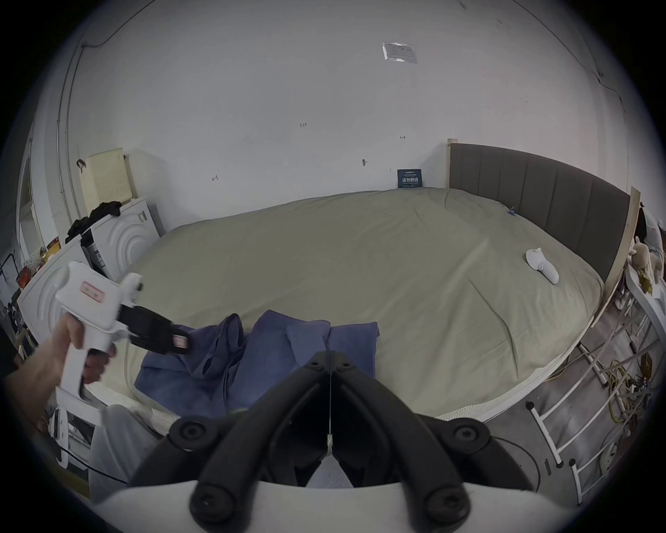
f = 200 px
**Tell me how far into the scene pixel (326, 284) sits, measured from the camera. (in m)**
0.421m

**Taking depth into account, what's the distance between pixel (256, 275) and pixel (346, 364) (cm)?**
44.4cm

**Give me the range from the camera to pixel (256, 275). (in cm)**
48.1cm

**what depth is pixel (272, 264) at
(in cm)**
51.8cm

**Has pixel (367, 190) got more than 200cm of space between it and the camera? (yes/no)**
No

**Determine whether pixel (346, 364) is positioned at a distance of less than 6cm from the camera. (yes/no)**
No

